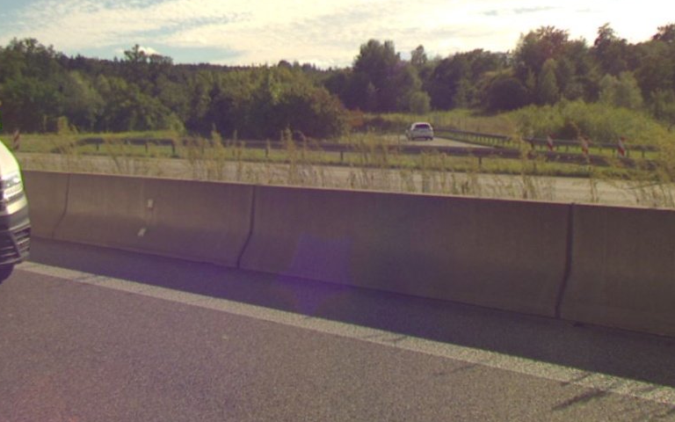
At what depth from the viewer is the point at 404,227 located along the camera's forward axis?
767 centimetres

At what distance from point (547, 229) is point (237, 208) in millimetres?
3513

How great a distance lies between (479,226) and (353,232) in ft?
4.47

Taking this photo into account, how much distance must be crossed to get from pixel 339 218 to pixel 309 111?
1754 inches

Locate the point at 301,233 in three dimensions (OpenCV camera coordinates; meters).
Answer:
(-0.35, 0.20, 8.49)

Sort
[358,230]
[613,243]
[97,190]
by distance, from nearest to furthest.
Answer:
[613,243] → [358,230] → [97,190]

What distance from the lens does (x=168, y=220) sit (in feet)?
32.4

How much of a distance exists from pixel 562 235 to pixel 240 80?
66.0 meters

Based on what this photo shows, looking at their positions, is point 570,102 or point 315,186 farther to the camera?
point 570,102

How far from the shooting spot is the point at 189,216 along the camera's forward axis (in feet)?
31.6

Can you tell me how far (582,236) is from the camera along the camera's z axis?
21.7 ft

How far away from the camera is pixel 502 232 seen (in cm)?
702

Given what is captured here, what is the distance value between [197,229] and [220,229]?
307mm

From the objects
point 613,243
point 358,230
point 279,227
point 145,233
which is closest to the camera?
point 613,243

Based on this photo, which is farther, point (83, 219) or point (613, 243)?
point (83, 219)

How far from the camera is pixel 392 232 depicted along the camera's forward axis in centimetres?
778

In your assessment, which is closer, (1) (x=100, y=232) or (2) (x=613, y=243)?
(2) (x=613, y=243)

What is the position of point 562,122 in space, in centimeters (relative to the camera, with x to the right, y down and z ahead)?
(1556, -596, 6018)

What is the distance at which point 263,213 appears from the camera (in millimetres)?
8884

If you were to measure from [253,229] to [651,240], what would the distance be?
409cm

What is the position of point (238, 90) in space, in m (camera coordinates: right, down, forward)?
(-7.27, -8.62, 64.34)

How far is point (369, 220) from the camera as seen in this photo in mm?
7934

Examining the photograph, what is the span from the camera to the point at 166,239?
9.73m
